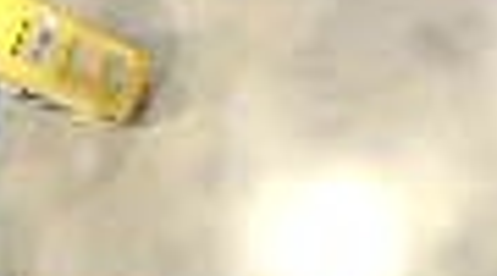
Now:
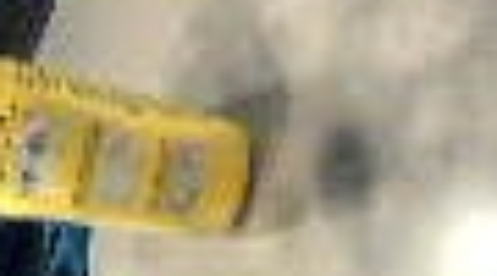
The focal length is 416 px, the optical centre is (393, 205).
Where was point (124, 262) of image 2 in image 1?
[23, 162]
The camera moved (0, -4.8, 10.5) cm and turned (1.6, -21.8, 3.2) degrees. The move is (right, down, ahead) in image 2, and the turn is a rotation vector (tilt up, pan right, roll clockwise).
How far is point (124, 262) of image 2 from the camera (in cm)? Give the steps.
Match in image 1: (23, 162)
Lens distortion: too large to triangulate
Estimated depth ≈ 24.0 cm
